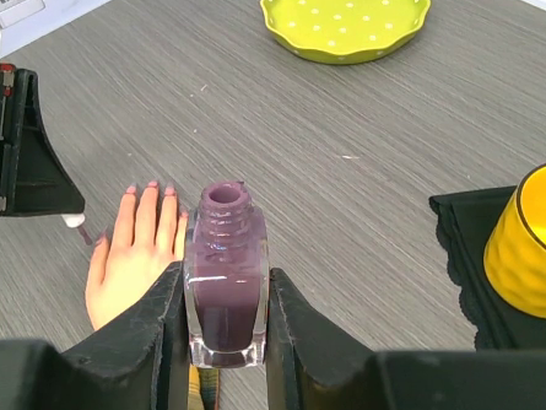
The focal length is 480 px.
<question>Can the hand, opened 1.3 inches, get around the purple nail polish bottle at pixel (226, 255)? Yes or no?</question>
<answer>Yes.</answer>
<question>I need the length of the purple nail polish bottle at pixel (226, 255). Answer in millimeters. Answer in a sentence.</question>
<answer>The real-world length of the purple nail polish bottle at pixel (226, 255) comes to approximately 48 millimeters.</answer>
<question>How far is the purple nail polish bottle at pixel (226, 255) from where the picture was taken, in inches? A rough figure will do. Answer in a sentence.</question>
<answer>Seen from the camera, the purple nail polish bottle at pixel (226, 255) lies at a depth of 4 inches.</answer>
